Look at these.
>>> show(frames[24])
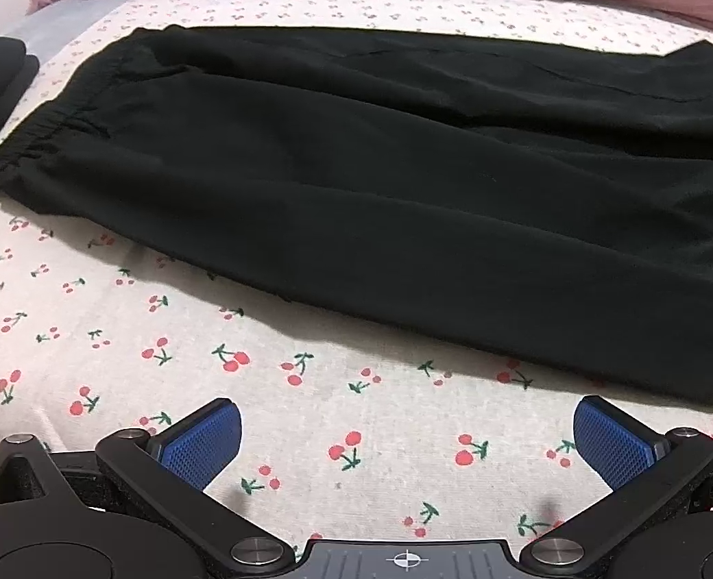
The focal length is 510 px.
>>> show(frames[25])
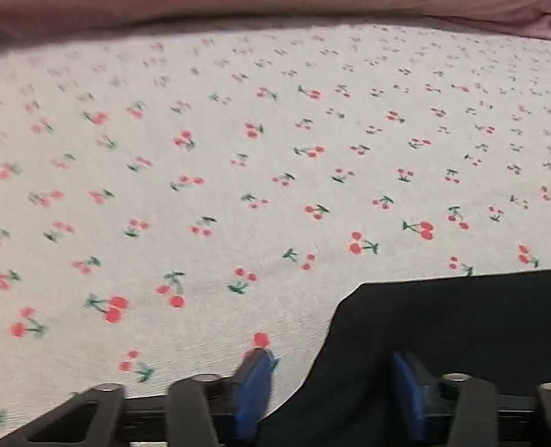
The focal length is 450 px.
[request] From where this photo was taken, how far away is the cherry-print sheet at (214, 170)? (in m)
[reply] Approx. 0.231 m
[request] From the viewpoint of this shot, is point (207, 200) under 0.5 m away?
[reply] Yes
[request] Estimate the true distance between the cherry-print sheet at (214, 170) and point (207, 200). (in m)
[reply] Approx. 0.024 m
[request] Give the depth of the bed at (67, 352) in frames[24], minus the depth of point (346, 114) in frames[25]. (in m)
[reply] -0.077 m
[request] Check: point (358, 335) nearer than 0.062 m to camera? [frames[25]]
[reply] No
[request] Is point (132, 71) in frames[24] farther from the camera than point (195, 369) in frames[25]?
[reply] Yes
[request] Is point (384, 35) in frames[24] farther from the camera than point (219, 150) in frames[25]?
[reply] Yes
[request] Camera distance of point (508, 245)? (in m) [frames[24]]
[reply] Approx. 0.229 m
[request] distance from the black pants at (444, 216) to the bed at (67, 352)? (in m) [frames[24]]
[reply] Approx. 0.193 m
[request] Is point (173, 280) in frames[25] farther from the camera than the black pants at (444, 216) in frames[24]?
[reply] No
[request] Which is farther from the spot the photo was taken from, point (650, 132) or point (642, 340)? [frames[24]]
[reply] Point (650, 132)
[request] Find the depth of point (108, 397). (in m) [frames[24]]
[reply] Approx. 0.198 m
